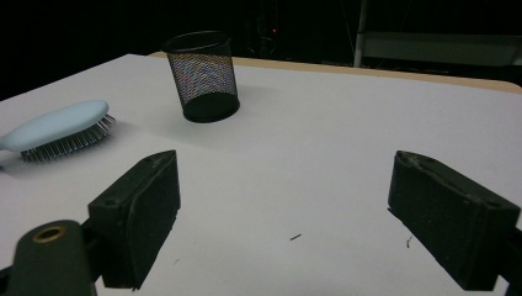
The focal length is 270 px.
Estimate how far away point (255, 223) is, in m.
0.221
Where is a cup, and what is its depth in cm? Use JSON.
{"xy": [196, 51], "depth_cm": 30.3}
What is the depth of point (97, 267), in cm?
6.2
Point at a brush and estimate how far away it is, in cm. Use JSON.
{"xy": [73, 126], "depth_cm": 30.5}
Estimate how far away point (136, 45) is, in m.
1.341
